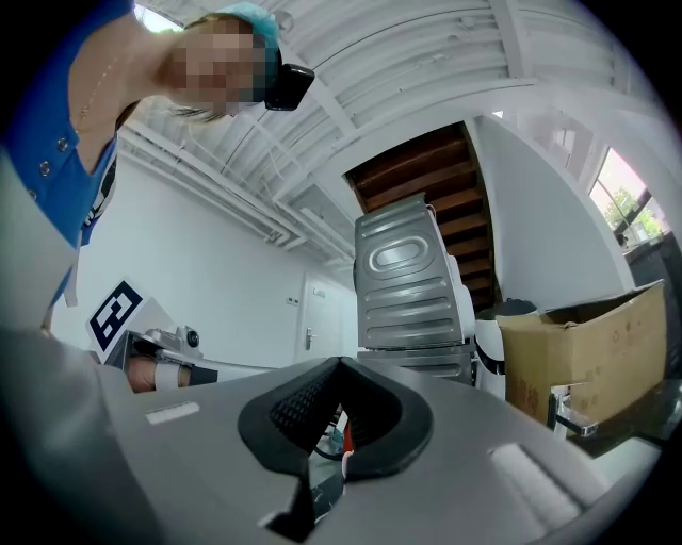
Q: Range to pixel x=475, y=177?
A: 3.8 ft
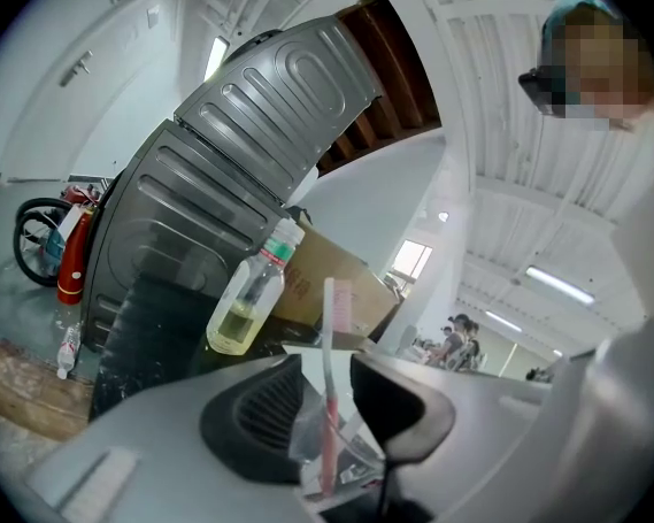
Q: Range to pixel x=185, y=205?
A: 1.4 ft
